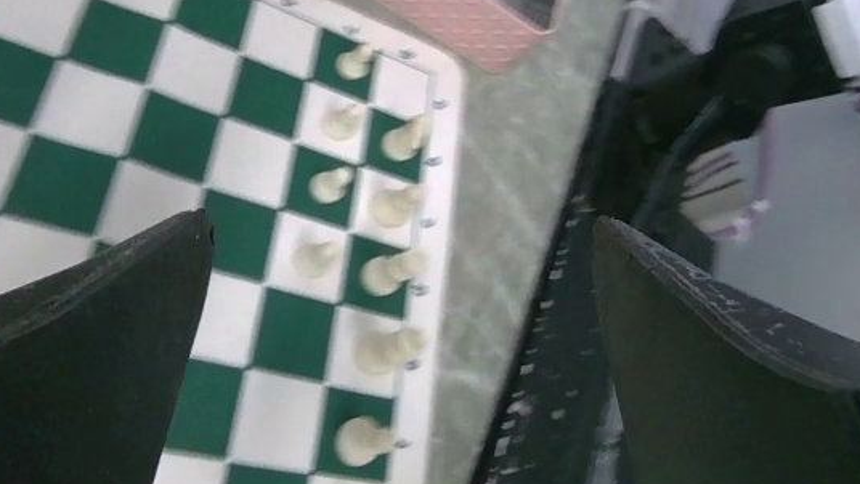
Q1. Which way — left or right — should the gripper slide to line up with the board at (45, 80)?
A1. left

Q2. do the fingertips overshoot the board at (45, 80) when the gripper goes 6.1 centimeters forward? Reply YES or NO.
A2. NO

